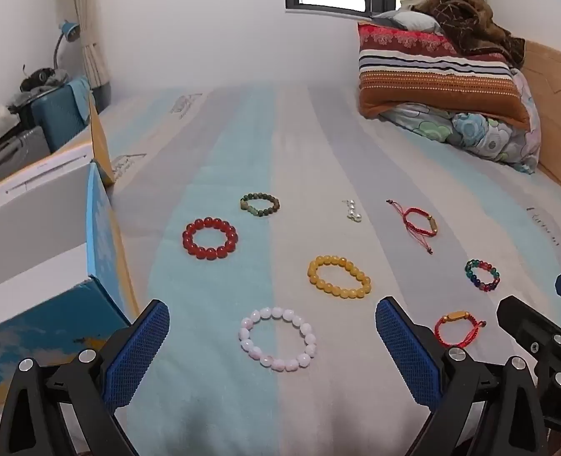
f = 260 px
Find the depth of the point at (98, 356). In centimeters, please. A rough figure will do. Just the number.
6
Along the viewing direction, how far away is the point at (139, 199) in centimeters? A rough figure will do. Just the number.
41
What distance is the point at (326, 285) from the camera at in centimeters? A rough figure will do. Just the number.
28
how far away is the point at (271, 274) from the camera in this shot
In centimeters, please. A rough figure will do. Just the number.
29
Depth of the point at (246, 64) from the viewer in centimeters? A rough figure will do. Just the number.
106
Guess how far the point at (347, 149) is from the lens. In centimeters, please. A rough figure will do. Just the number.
60
